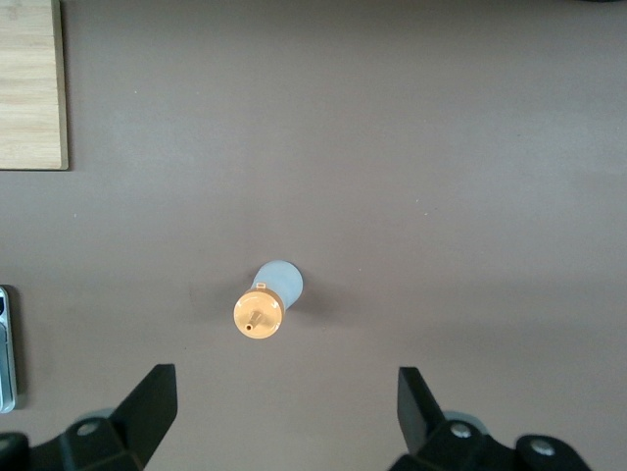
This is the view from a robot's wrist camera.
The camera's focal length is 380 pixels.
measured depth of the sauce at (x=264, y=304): 40.5 cm
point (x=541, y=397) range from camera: 56.1 cm
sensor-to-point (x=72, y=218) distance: 57.0 cm
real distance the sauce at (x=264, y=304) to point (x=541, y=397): 45.4 cm
